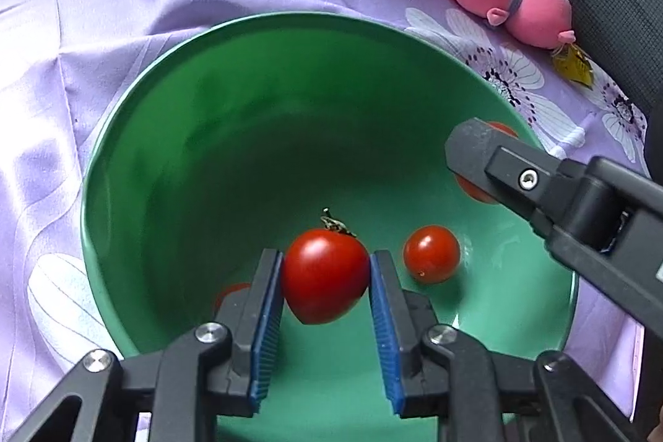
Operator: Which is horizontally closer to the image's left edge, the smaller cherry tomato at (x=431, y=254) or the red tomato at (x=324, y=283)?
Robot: The red tomato
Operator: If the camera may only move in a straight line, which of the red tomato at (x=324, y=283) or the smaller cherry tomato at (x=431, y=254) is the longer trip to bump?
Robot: The smaller cherry tomato
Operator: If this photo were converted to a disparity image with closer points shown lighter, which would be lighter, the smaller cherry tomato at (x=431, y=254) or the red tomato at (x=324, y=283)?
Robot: The red tomato
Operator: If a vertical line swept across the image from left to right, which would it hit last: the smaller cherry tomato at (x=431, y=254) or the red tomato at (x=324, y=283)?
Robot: The smaller cherry tomato
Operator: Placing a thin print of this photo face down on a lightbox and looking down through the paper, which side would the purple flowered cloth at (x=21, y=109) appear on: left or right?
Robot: Right
